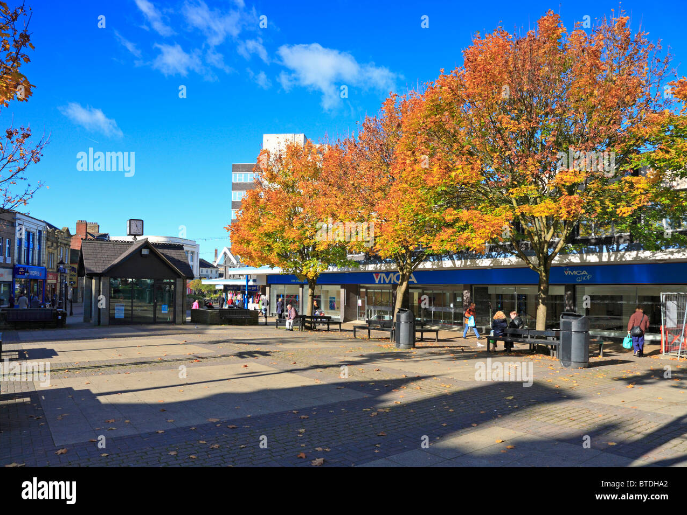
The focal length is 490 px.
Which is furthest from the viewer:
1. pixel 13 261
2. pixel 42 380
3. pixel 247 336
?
pixel 13 261

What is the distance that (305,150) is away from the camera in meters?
27.5

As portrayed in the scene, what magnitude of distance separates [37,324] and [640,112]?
1065 inches

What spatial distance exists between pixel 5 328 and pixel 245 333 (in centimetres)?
1153

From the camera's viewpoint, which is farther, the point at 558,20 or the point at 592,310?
the point at 592,310

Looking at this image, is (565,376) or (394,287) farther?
(394,287)

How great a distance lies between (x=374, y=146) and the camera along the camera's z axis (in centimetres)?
2123

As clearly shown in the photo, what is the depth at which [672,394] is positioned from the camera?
977cm

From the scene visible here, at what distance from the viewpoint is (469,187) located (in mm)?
15950

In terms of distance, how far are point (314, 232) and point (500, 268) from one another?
379 inches

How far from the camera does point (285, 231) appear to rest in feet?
83.9

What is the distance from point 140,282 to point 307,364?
18.3 metres

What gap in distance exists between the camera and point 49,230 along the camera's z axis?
183 ft

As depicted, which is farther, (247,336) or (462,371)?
(247,336)

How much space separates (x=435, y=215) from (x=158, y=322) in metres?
19.4

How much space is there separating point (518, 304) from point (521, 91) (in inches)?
508

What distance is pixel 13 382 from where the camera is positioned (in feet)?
33.9

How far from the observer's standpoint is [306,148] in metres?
27.5

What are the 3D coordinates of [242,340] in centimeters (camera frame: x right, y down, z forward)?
(-408, 335, 1987)

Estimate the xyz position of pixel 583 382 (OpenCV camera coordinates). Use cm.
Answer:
(541, 281, 1103)

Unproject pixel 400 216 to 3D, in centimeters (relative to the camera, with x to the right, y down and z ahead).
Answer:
(204, -146, 1765)

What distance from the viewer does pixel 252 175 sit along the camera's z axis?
75.5 metres

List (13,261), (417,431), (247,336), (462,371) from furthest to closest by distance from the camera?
(13,261)
(247,336)
(462,371)
(417,431)
